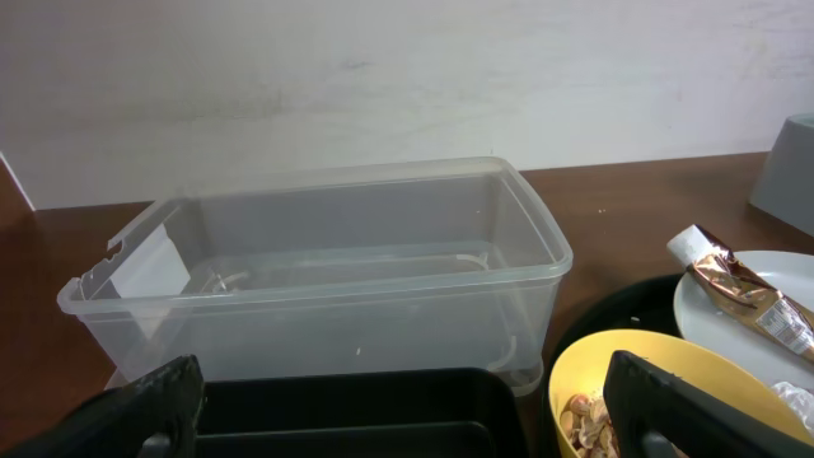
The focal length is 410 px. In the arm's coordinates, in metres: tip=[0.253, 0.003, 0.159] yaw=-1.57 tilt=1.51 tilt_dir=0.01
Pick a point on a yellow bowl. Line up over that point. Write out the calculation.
Yellow bowl: pixel (702, 367)
Where the gripper would land: below the image
Gap right in the image ≈ 0.166 m
Gap up in the image ≈ 0.105 m
Image right, in the arm's axes = (cos(yaw), sin(yaw)) = (cos(-1.57), sin(-1.57)) = (0.001, -1.000)
Image up, in the arm's axes = (-sin(yaw), cos(yaw)) = (1.000, 0.001)
Move = gap right · image right + gap up · image up = 0.166 · (0.001, -1.000) + 0.105 · (1.000, 0.001) = (0.105, -0.166) m
Target = tip + move = (0.253, 0.003) + (0.105, -0.166) = (0.358, -0.163) m
Distance to move = √(0.105² + (-0.166)²) = 0.196 m
Lined up before moving (within 0.02 m)? 0.196 ≥ 0.02, so no
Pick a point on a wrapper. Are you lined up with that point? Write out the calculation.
Wrapper: pixel (745, 291)
Where the gripper would land: below the image
Gap right in the image ≈ 0.231 m
Gap up in the image ≈ 0.165 m
Image right, in the arm's axes = (cos(yaw), sin(yaw)) = (cos(-1.57), sin(-1.57)) = (0.001, -1.000)
Image up, in the arm's axes = (-sin(yaw), cos(yaw)) = (1.000, 0.001)
Move = gap right · image right + gap up · image up = 0.231 · (0.001, -1.000) + 0.165 · (1.000, 0.001) = (0.165, -0.231) m
Target = tip + move = (0.253, 0.003) + (0.165, -0.231) = (0.418, -0.228) m
Distance to move = √(0.165² + (-0.231)²) = 0.284 m
Lined up (within 0.02 m)? 0.284 ≥ 0.02, so no
